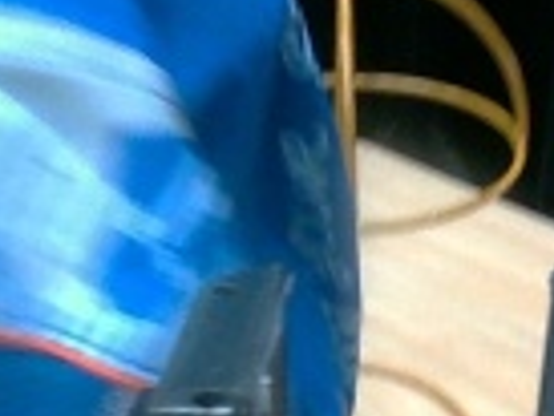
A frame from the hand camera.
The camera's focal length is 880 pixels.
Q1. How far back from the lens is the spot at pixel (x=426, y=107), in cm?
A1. Depth: 173.5 centimetres.

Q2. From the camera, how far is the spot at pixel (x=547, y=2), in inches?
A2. It's roughly 63.5 inches from the lens.

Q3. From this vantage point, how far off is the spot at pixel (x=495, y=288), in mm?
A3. Roughly 623 millimetres.

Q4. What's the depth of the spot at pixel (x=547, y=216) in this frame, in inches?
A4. Roughly 74.0 inches.

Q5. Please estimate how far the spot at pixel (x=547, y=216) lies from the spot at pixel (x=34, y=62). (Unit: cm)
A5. 184.6 centimetres or so.

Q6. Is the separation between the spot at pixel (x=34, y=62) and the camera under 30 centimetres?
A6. Yes.

